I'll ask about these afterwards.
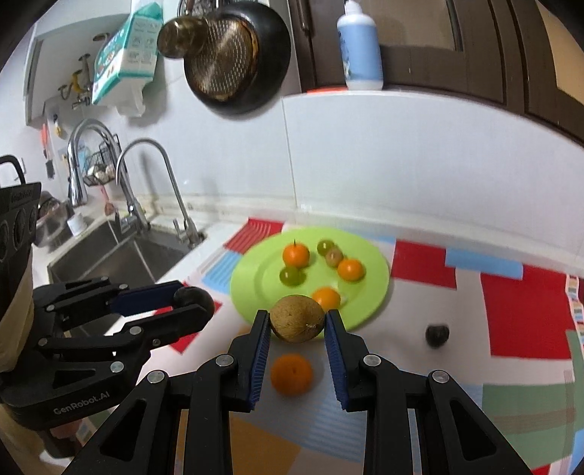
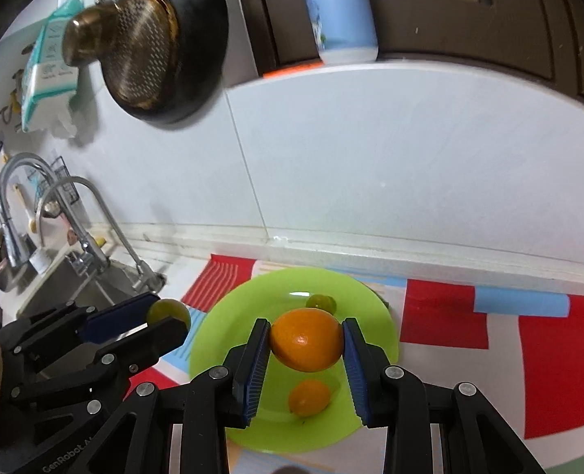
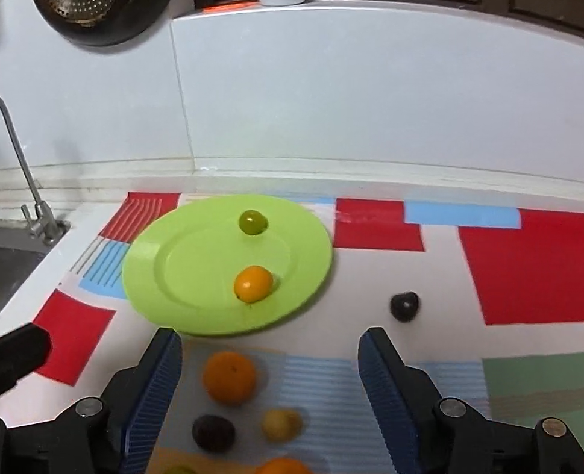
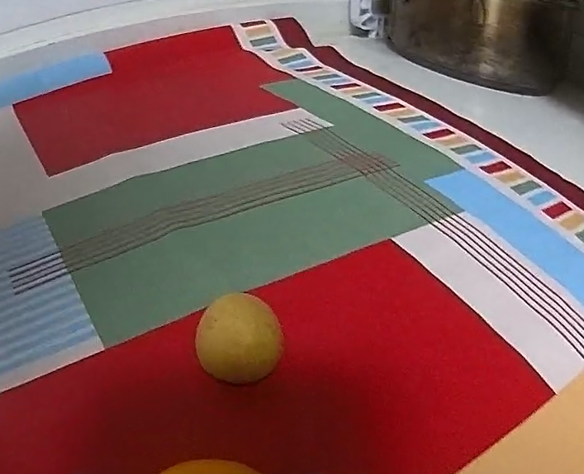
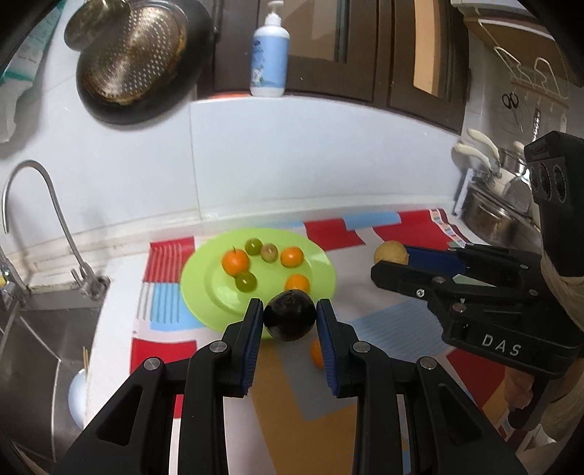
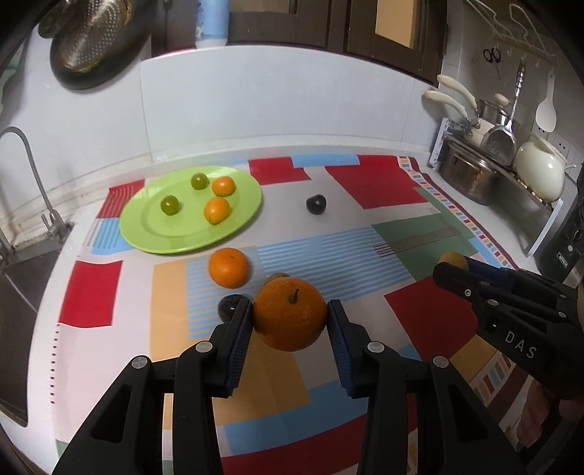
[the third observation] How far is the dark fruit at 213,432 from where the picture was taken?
About 0.223 m
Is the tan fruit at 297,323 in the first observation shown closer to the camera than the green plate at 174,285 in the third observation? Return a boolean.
True
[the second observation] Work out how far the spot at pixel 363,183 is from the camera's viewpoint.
About 0.247 m
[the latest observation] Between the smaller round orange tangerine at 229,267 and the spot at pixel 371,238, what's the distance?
About 0.193 m
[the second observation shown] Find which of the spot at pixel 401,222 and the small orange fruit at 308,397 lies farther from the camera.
The spot at pixel 401,222
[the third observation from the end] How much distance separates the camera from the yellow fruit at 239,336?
About 0.149 m
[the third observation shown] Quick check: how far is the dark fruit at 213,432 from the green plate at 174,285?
About 0.179 m
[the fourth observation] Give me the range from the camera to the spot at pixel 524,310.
About 0.201 m
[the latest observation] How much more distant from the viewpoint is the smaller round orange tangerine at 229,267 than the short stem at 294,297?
About 0.103 m
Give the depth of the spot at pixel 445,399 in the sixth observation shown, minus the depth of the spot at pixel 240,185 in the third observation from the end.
-0.219 m
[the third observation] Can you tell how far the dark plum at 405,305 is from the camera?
About 0.313 m
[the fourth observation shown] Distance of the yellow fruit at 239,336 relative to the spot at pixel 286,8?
About 0.451 m
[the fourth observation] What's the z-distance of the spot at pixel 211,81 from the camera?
About 0.399 m
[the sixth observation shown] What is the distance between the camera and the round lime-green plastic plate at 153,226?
About 0.274 m
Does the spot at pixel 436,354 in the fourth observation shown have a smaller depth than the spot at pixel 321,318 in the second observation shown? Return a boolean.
False
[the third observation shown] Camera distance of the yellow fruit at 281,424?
About 0.229 m
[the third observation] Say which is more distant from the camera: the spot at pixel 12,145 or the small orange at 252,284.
The spot at pixel 12,145
